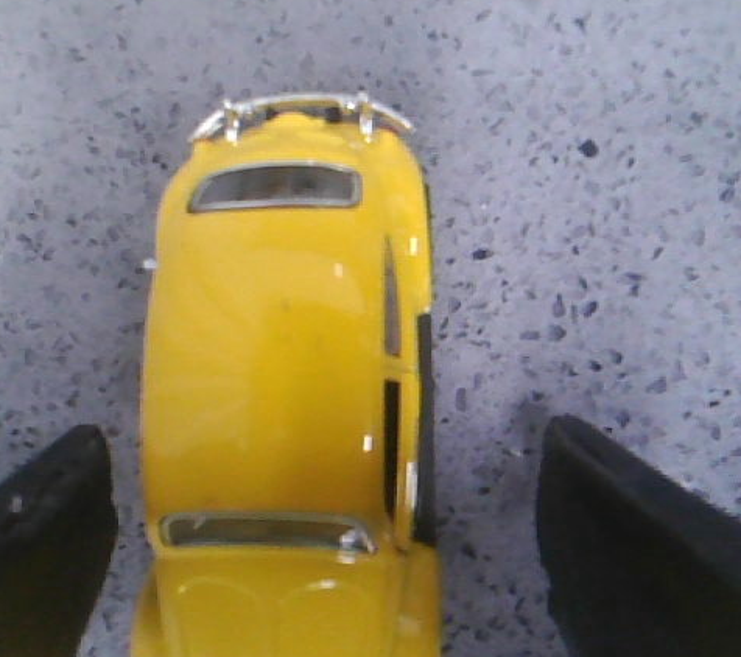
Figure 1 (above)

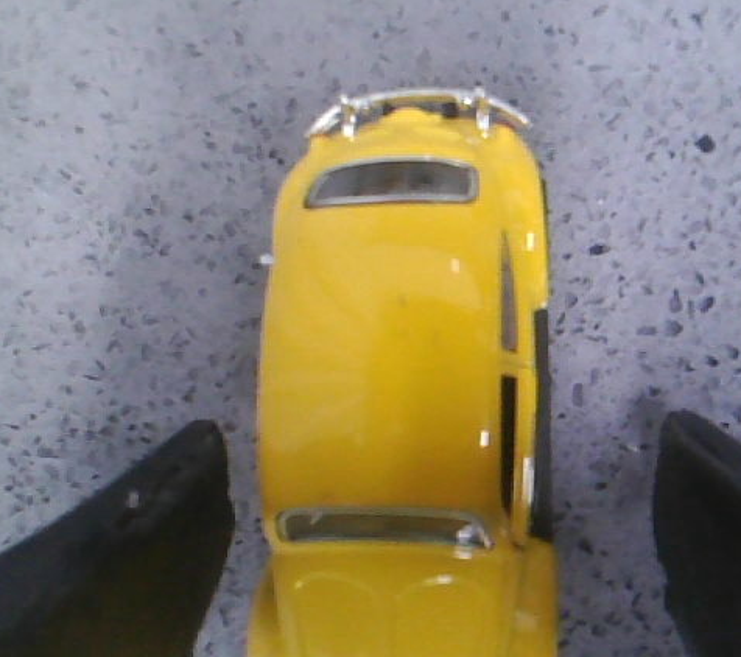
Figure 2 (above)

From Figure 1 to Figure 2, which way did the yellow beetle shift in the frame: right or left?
Right.
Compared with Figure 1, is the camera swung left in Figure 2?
Yes.
